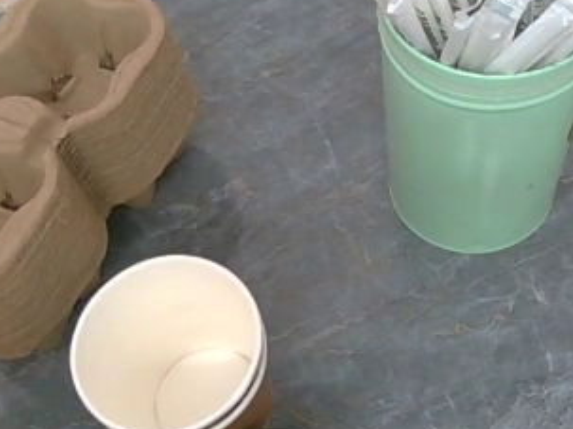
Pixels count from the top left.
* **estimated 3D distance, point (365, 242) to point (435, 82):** 15.0 cm
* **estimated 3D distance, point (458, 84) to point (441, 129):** 3.6 cm
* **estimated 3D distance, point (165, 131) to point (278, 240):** 9.7 cm
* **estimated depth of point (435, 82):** 33.7 cm
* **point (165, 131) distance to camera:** 44.9 cm
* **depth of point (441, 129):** 36.2 cm
